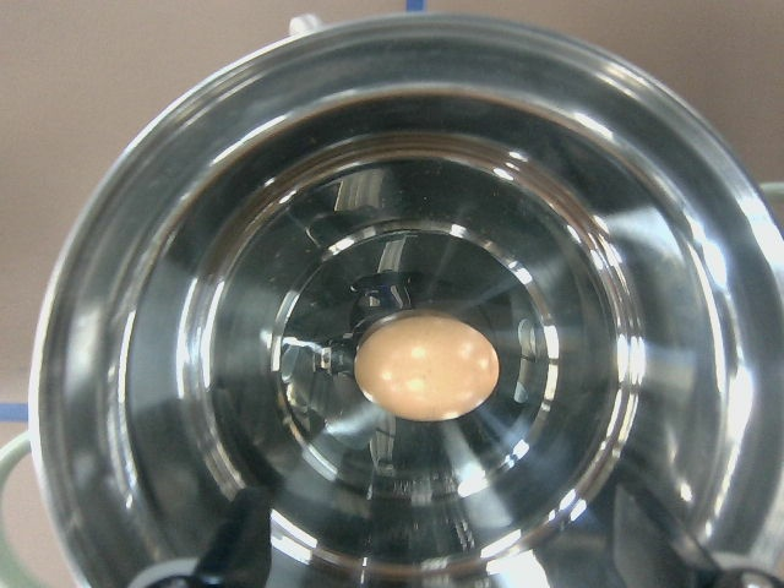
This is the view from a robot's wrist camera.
(1) How far away from the fingertips is the egg? A rough figure will do.
Solution: 7 cm
